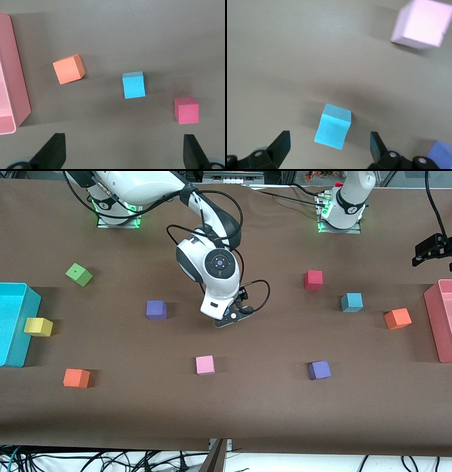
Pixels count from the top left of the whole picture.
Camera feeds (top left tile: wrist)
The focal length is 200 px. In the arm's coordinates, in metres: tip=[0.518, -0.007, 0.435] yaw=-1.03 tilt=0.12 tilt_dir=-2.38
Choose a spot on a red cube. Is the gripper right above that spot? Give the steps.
Red cube: at (186, 109)
Going straight down, the gripper lands at: (130, 53)
Offset right in the picture ~ 0.156 m
Offset up in the picture ~ -0.156 m
Picture right, in the arm's axes = (cos(yaw), sin(yaw)) = (cos(-1.03), sin(-1.03)) = (0.515, -0.857)
Picture up, in the arm's axes = (-sin(yaw), cos(yaw)) = (0.857, 0.515)
Move = offset right * picture right + offset up * picture up = 0.156 * (0.515, -0.857) + (-0.156) * (0.857, 0.515) = (-0.053, -0.214) m
Target = tip + move = (0.518, -0.007) + (-0.053, -0.214) = (0.465, -0.221) m
Length of the move = sqrt((-0.053)**2 + (-0.214)**2) = 0.220 m
Lined up (within 0.02 m)? 0.220 >= 0.02, so no
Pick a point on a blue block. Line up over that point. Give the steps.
Blue block: at (133, 84)
Going straight down, the gripper lands at: (130, 53)
Offset right in the picture ~ 0.007 m
Offset up in the picture ~ -0.075 m
Picture right, in the arm's axes = (cos(yaw), sin(yaw)) = (cos(-1.03), sin(-1.03)) = (0.515, -0.857)
Picture up, in the arm's axes = (-sin(yaw), cos(yaw)) = (0.857, 0.515)
Move = offset right * picture right + offset up * picture up = 0.007 * (0.515, -0.857) + (-0.075) * (0.857, 0.515) = (-0.061, -0.045) m
Target = tip + move = (0.518, -0.007) + (-0.061, -0.045) = (0.457, -0.052) m
Length of the move = sqrt((-0.061)**2 + (-0.045)**2) = 0.076 m
Lined up to begin with (within 0.02 m)? 0.076 >= 0.02, so no
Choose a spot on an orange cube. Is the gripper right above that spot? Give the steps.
Orange cube: at (68, 68)
Going straight down, the gripper lands at: (130, 53)
Offset right in the picture ~ -0.168 m
Offset up in the picture ~ -0.026 m
Picture right, in the arm's axes = (cos(yaw), sin(yaw)) = (cos(-1.03), sin(-1.03)) = (0.515, -0.857)
Picture up, in the arm's axes = (-sin(yaw), cos(yaw)) = (0.857, 0.515)
Move = offset right * picture right + offset up * picture up = -0.168 * (0.515, -0.857) + (-0.026) * (0.857, 0.515) = (-0.109, 0.131) m
Target = tip + move = (0.518, -0.007) + (-0.109, 0.131) = (0.409, 0.124) m
Length of the move = sqrt((-0.109)**2 + 0.131**2) = 0.170 m
Lined up (within 0.02 m)? 0.170 >= 0.02, so no
